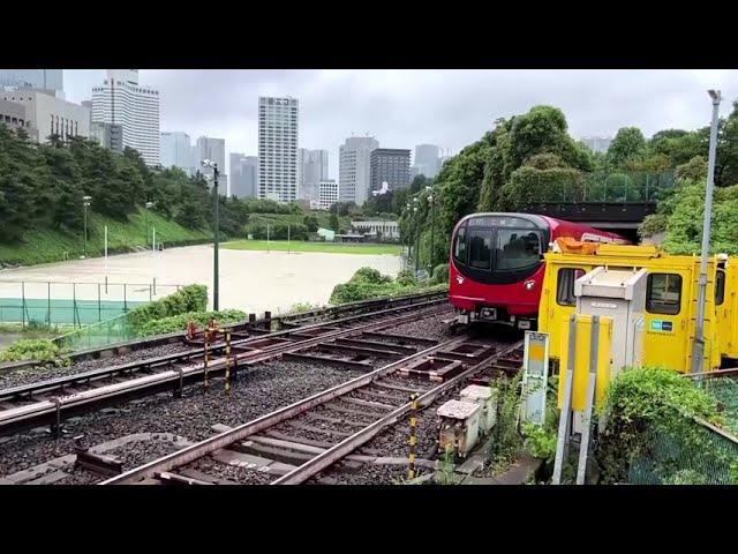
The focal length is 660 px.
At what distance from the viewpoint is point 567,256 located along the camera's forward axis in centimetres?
1009

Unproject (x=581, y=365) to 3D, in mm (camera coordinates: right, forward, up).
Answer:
(1937, 5973, -803)

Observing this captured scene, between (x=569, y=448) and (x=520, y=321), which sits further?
(x=520, y=321)

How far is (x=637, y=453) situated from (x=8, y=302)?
3290 centimetres

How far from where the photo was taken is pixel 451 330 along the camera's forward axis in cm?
1636

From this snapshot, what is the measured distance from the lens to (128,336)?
1861 cm

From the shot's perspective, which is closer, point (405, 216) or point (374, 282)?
point (374, 282)

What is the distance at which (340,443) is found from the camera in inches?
288

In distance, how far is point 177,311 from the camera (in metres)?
23.8

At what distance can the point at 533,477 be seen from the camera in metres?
6.04

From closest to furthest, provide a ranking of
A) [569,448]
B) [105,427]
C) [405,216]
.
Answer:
[569,448] → [105,427] → [405,216]

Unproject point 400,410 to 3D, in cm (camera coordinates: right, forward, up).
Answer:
(43, 881, -179)

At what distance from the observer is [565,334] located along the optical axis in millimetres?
6000

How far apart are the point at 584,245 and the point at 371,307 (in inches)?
423

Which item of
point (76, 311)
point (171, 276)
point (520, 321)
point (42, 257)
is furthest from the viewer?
point (42, 257)

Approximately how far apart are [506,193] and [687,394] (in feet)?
104

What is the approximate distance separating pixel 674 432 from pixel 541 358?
180cm

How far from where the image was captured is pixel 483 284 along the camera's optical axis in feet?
49.9

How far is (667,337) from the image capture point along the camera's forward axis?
9.33m

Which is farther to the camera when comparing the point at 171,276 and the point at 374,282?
the point at 171,276

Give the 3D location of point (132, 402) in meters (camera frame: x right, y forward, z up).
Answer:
(-3.32, 9.18, -1.75)

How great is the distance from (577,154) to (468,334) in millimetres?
26724

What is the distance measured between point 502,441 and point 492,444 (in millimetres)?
122
